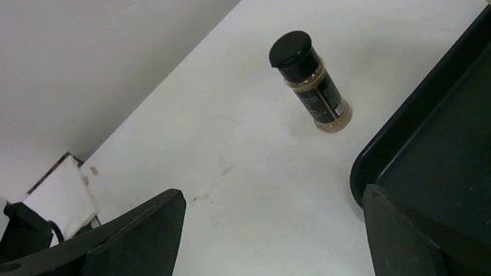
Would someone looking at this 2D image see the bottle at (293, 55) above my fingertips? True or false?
True
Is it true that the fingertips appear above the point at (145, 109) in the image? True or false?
False
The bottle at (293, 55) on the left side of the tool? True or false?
False
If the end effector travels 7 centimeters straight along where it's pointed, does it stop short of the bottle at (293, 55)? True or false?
True
